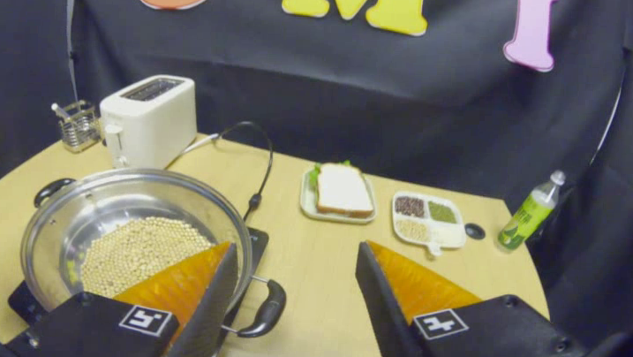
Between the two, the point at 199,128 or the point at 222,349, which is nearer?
the point at 222,349

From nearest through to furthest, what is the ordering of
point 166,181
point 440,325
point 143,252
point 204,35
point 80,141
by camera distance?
point 440,325 < point 143,252 < point 166,181 < point 80,141 < point 204,35

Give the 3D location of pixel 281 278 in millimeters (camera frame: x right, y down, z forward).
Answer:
(-50, 172, 403)

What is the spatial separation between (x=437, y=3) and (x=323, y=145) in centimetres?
52.1

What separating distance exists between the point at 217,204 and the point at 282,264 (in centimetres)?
16.7

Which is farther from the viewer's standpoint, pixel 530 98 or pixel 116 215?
pixel 530 98

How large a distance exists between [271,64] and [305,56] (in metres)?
0.09

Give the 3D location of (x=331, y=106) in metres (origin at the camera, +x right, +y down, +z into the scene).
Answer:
(0.040, -0.206, 0.701)

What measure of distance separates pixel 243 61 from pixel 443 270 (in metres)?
0.68

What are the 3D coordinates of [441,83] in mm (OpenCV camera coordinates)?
(321, -258, 630)

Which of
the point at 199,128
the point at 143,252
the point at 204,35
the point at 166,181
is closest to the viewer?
the point at 143,252

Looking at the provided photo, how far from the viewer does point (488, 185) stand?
0.80m

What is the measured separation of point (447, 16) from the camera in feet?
1.74

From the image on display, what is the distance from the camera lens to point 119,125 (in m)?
0.39

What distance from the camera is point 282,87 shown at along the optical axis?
0.68 metres

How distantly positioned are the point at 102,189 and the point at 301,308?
12.55 inches

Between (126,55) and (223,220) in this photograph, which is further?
(126,55)

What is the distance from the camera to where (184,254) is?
30.0 centimetres

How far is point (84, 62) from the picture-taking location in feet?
1.90

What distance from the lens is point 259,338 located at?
0.31 m

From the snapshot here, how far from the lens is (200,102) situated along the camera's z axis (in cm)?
68.6

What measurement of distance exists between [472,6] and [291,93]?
0.54 meters

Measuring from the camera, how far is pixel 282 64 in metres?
0.64
